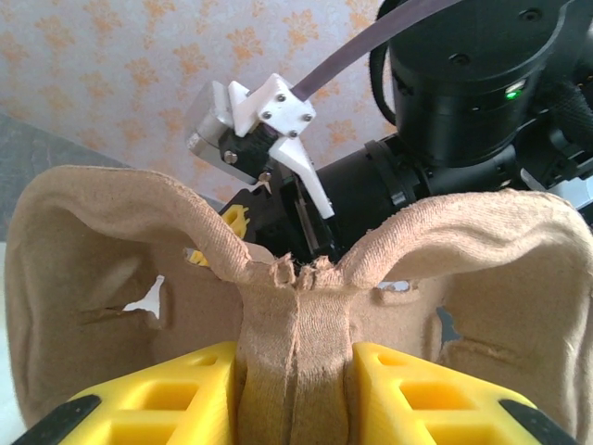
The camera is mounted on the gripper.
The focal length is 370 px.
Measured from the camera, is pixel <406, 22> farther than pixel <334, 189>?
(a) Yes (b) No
(b) No
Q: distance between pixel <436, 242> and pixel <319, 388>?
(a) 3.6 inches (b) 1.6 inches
(b) 1.6 inches
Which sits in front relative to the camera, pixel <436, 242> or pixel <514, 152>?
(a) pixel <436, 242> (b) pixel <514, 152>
(a) pixel <436, 242>
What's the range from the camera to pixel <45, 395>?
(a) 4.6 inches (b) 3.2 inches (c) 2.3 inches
(a) 4.6 inches
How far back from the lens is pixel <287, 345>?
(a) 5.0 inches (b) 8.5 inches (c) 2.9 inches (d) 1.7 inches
(c) 2.9 inches
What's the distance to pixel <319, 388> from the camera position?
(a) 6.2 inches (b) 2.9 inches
(b) 2.9 inches
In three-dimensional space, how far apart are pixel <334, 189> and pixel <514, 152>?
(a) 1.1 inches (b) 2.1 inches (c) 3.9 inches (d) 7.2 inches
(c) 3.9 inches
